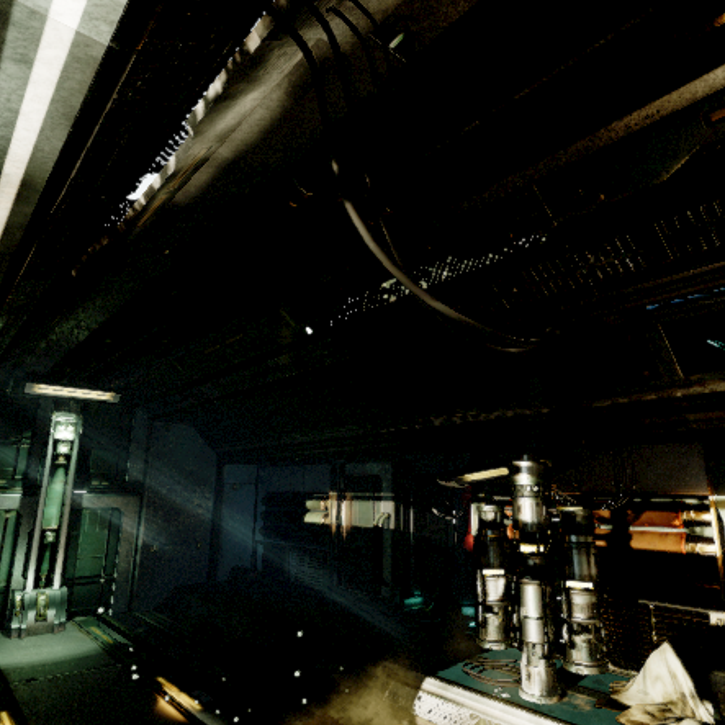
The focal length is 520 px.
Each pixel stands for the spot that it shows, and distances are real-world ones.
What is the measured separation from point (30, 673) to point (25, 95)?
8.34 m

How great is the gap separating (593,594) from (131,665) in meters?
6.60

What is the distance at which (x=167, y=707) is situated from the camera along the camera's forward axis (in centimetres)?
632

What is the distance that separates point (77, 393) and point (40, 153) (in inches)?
374

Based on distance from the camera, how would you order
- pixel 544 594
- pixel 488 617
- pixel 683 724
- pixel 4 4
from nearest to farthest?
pixel 4 4 < pixel 683 724 < pixel 544 594 < pixel 488 617

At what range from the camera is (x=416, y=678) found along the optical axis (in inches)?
237

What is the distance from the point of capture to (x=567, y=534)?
5.21 meters

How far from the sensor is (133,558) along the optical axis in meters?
11.5

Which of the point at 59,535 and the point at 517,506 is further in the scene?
the point at 59,535

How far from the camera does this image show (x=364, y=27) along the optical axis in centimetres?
257

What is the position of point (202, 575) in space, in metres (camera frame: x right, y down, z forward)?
(-3.66, 4.95, 12.33)

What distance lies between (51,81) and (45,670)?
852 centimetres

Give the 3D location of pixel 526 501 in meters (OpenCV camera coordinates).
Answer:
(1.81, 1.53, 5.61)

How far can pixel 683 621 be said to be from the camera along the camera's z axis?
219 inches

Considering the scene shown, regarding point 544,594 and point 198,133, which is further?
point 544,594

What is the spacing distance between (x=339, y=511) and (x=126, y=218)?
7865mm

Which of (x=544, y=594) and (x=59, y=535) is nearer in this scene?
(x=544, y=594)

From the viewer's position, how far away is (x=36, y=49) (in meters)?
1.99

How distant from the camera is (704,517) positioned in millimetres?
5625

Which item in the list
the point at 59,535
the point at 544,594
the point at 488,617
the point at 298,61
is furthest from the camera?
the point at 59,535

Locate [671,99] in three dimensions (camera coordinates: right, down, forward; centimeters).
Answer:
(178, -150, 291)

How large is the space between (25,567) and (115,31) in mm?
10951

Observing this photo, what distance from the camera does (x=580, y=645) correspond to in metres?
4.90
